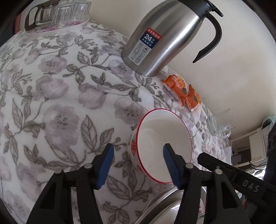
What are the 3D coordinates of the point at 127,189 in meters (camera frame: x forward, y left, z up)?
(0.146, 0.017, -0.118)

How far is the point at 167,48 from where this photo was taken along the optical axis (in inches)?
7.39

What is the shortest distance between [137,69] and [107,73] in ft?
0.272

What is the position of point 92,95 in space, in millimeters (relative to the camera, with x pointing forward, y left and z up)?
(172, 80, 40)

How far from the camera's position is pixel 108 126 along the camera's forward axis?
0.171 meters

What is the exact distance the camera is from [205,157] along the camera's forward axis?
0.389 feet

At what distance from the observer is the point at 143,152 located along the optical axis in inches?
7.27

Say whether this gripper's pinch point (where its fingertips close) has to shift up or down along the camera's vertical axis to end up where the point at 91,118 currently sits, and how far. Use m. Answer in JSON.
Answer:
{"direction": "up", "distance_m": 0.035}

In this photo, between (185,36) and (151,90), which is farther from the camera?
(151,90)

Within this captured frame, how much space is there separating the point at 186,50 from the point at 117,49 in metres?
0.251

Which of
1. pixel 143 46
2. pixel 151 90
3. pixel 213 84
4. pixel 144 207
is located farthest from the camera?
pixel 213 84

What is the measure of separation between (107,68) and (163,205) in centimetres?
27.6

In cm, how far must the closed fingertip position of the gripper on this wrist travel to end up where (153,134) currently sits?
8.0

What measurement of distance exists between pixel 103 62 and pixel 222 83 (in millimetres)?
465

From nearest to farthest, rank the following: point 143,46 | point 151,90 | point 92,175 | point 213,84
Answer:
point 92,175, point 143,46, point 151,90, point 213,84

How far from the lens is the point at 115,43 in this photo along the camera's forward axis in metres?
0.260

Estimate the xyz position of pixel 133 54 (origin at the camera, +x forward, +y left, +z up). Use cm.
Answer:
(21.9, 0.9, 15.2)

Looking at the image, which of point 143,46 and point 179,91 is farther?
point 179,91

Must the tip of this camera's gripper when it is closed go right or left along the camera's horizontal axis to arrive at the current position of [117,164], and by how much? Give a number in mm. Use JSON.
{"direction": "left", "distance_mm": 32}

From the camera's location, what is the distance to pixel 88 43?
0.210 metres

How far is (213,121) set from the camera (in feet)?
1.129

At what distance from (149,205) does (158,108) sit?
142mm

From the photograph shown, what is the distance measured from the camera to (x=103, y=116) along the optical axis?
0.172 metres

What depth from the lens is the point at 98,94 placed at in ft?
0.591

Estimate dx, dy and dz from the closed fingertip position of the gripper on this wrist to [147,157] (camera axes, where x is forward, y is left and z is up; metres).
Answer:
(0.055, -0.019, -0.037)

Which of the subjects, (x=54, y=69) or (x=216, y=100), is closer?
(x=54, y=69)

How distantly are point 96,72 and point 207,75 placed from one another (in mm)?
411
